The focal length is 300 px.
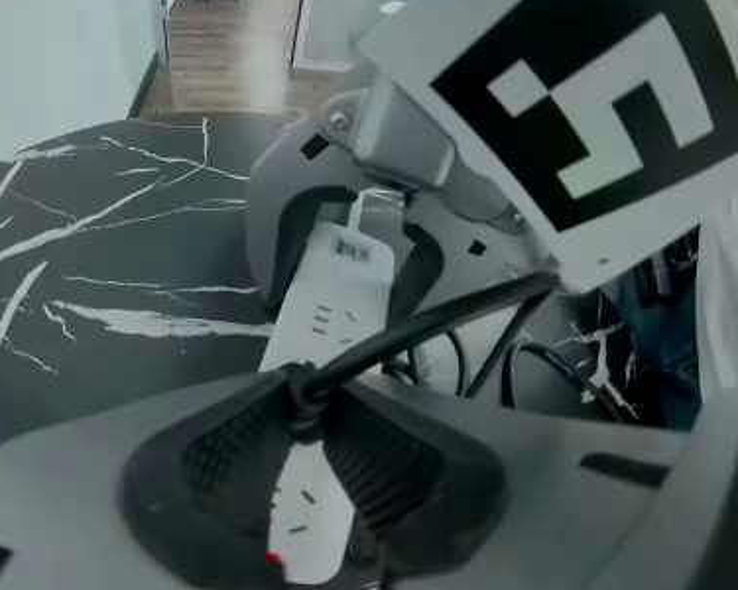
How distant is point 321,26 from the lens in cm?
143.2

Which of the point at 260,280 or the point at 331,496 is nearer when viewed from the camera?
the point at 331,496

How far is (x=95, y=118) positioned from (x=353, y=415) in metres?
1.171

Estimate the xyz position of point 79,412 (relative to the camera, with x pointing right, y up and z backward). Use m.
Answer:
(-0.152, -0.075, -0.115)

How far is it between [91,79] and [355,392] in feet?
3.809

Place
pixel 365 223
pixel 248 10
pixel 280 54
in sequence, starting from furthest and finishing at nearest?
pixel 248 10 > pixel 280 54 > pixel 365 223

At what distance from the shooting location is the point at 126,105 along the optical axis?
834 millimetres

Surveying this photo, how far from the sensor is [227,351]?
0.165 metres

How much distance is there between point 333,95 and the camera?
0.283 ft

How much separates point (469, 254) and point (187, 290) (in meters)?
0.165

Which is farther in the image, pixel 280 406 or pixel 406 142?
pixel 280 406

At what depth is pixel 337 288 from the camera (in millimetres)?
175

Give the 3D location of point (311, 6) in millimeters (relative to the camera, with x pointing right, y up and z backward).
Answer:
(-262, 1791, -1299)

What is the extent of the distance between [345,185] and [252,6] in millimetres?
3811

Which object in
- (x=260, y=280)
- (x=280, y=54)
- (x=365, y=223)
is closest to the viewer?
(x=260, y=280)

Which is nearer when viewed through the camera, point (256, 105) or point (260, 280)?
point (260, 280)

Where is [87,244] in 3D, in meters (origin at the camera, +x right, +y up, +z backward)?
(-0.197, 0.027, -0.149)

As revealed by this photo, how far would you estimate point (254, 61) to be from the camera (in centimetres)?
154.4

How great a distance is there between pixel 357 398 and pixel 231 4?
3.928 m

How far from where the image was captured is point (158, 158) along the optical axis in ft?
0.655

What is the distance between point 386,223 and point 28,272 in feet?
0.950

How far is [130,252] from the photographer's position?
0.529ft

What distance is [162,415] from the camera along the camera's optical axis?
0.213 ft
